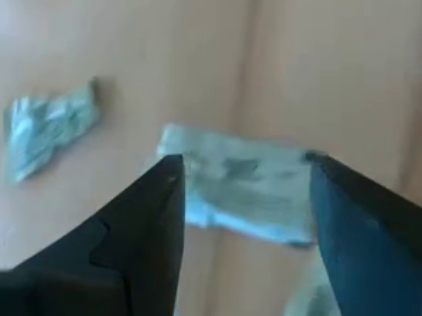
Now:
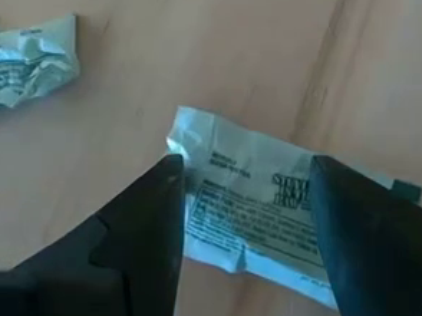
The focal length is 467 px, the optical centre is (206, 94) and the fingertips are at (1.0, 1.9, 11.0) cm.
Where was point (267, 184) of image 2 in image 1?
[221, 166]
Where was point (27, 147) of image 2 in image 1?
[82, 166]
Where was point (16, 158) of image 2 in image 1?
[78, 174]
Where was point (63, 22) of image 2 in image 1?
[85, 86]
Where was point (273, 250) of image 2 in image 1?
[229, 209]
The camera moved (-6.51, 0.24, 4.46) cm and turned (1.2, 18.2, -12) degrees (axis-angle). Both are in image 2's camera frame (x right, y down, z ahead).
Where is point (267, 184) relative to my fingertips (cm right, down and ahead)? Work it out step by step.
Match in image 1: (221, 166)
Lens distortion: small
With the camera's turn undone = (221, 166) rotated by (-1.2, -18.2, 12) degrees = (52, 165)
Disparity in x = 52 - 267 = -215 px
Pixels from centre = 52 - 206 = -154 px
Depth = (focal length * move right - pixels from centre * move ahead) / disparity = (467 * (-6.51) - (-154) * 4.46) / (-215) = (-3040.17 - (-686.84)) / (-215) = -2353.33 / (-215) = 10.9 cm
Right of the camera = (x - centre x) * depth / focal length = (267 - 206) * 10.9 / 467 = 1.4 cm
Down from the camera = (y - centre y) * depth / focal length = (184 - 94) * 10.9 / 467 = 2.1 cm
From the fingertips = (right, down, depth) - fingertips = (1.4, 2.1, 10.9) - (1.0, 1.9, 11.0) = (0.4, 0.2, -0.1) cm
Would closing now pinch that exact spot? yes
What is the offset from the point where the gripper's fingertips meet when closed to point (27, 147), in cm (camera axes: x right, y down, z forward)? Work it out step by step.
Match in image 1: (82, 166)
Lens distortion: small
With the camera's turn undone = (82, 166) rotated by (-1.2, -18.2, 12) degrees = (-114, 139)
Disparity in x = -114 - 27 = -141 px
Pixels from centre = -114 - 206 = -320 px
Depth = (focal length * move right - pixels from centre * move ahead) / disparity = (467 * (-6.51) - (-320) * 4.46) / (-141) = (-3040.17 - (-1427.2)) / (-141) = -1612.97 / (-141) = 11.4 cm
Right of the camera = (x - centre x) * depth / focal length = (27 - 206) * 11.4 / 467 = -4.4 cm
Down from the camera = (y - centre y) * depth / focal length = (147 - 94) * 11.4 / 467 = 1.3 cm
From the fingertips = (right, down, depth) - fingertips = (-4.4, 1.3, 11.4) - (1.0, 1.9, 11.0) = (-5.4, -0.6, 0.4) cm
Would closing now pinch that exact spot? no
